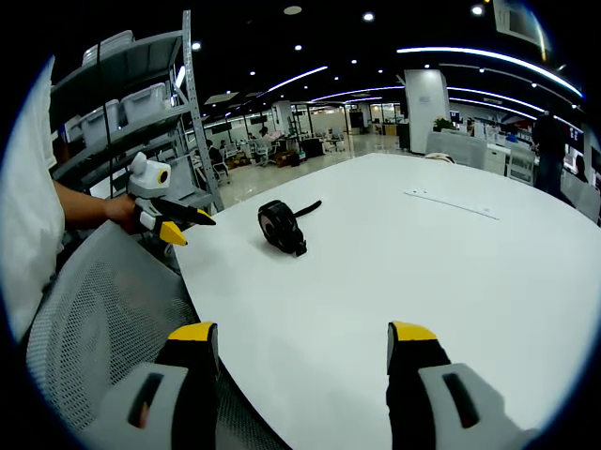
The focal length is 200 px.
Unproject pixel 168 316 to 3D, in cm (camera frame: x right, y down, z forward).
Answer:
(-19.1, 11.9, 21.5)

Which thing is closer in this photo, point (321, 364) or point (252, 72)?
point (321, 364)

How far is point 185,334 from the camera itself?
111mm

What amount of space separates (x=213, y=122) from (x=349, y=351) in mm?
6663

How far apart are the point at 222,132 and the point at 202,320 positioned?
6.271 meters

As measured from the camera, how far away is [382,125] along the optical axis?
5.199 m

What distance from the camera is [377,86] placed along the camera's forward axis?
4581mm

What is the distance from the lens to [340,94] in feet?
16.909

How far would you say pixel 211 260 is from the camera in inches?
15.06

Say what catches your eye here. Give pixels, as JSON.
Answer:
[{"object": "grey metal rack", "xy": [122, 83]}]

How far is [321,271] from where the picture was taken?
11.97 inches

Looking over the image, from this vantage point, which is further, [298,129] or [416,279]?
[298,129]

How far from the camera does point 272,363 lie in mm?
182

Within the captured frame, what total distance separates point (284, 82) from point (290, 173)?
311.7cm

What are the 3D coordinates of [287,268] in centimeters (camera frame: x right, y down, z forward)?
(-2.6, 6.1, 32.5)

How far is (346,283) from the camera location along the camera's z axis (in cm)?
27.2

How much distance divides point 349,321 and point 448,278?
0.162 meters

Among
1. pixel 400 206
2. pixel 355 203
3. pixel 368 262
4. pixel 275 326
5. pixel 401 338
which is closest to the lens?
pixel 401 338
